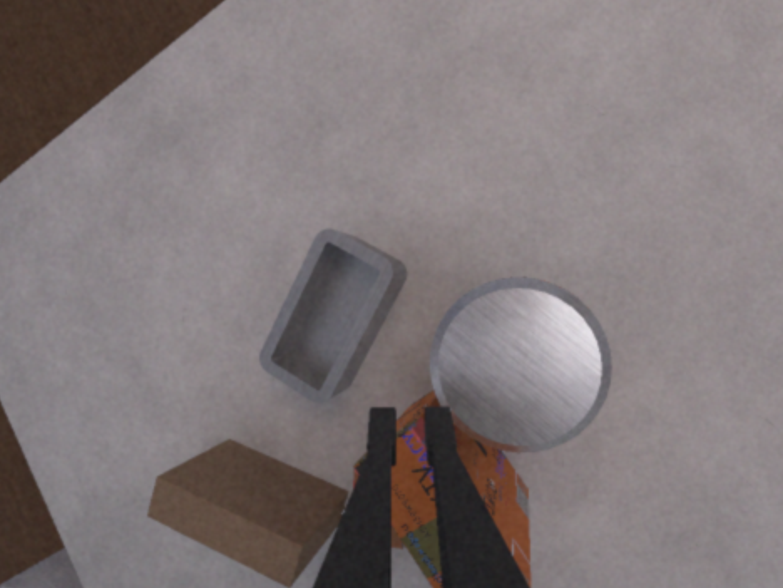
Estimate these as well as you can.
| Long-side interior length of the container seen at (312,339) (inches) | 3 |
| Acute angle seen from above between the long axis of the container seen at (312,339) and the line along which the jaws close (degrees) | 61 |
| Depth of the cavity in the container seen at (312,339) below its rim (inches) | 1 |
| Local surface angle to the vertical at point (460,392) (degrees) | 90 |
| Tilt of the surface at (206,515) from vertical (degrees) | 90 |
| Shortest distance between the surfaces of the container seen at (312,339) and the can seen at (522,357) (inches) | 2 |
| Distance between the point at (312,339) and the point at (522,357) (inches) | 7 |
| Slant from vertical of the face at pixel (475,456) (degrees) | 0 |
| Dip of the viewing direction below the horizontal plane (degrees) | 75 |
